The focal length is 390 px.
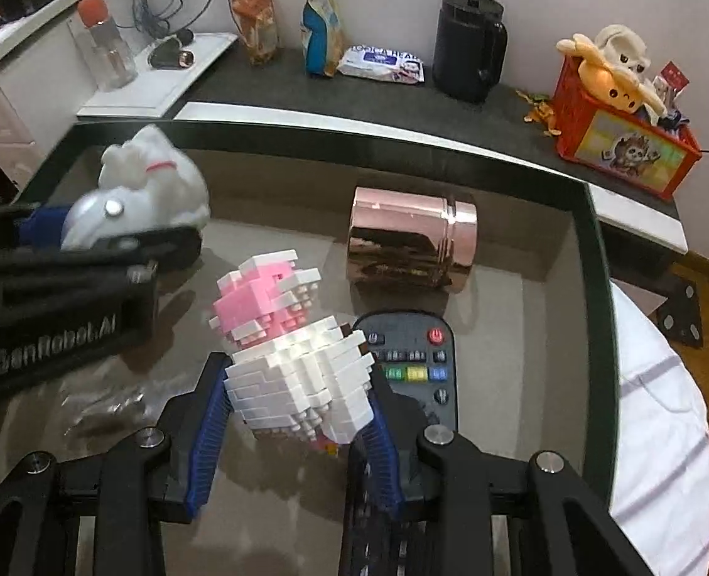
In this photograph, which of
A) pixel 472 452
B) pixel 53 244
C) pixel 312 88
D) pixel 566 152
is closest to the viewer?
pixel 472 452

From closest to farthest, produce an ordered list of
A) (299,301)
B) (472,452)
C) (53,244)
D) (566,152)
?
(472,452) → (299,301) → (53,244) → (566,152)

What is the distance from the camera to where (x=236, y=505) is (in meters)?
0.135

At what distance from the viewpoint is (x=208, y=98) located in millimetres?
755

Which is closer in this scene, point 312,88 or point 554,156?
point 554,156

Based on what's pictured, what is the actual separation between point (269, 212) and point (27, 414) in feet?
0.574

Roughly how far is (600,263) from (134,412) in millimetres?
206

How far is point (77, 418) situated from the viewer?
143mm

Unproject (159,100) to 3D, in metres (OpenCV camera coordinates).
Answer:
(-0.421, -0.418, 0.707)

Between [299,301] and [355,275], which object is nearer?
[299,301]

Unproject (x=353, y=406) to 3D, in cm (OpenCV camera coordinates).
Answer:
(0.0, 2.9, 9.2)

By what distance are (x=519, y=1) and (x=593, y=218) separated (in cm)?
80.6

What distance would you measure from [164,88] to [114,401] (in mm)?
841

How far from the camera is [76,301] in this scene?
0.067 m

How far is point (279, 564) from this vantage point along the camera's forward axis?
124 millimetres

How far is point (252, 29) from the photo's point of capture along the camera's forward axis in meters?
0.733

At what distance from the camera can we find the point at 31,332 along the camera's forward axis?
55mm

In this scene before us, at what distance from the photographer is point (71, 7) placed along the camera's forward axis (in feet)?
1.811

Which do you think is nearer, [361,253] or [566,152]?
[361,253]

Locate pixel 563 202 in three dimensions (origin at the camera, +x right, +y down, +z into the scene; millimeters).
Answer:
(100, -38, 161)

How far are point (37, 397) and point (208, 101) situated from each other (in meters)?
0.787

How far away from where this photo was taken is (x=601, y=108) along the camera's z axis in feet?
1.853

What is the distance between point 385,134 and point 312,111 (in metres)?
0.161
